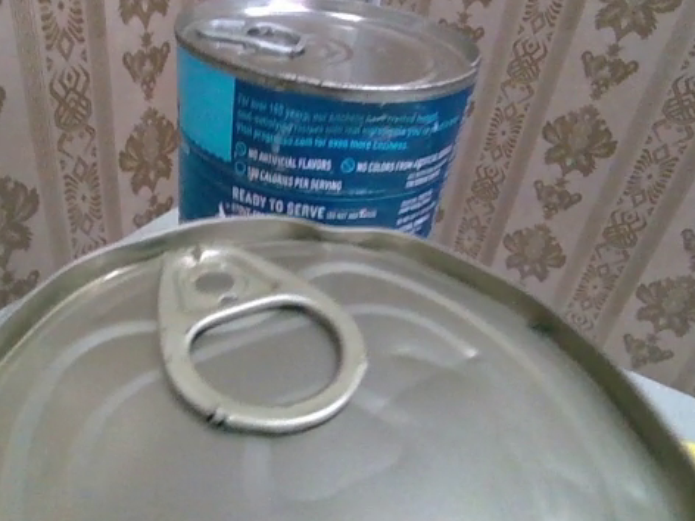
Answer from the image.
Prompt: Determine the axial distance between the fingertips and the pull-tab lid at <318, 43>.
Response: I'd say 9.0cm.

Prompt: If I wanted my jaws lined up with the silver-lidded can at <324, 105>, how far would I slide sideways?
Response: Approximately 0.9cm to the right.

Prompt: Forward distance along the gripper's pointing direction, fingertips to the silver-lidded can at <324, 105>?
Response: It's 6.1cm.

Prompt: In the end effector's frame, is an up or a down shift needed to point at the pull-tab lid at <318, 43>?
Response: In gripper coordinates, pointing straight at the pull-tab lid at <318, 43> requires the gripper to move up.

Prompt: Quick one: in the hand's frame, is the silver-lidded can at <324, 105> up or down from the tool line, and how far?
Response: The up/down move of the end effector in its own frame that lines it up with the silver-lidded can at <324, 105> is 4.3cm up.

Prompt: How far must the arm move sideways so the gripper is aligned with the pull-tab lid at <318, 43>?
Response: For the pull-tab lid at <318, 43>: 0.9cm to the right.

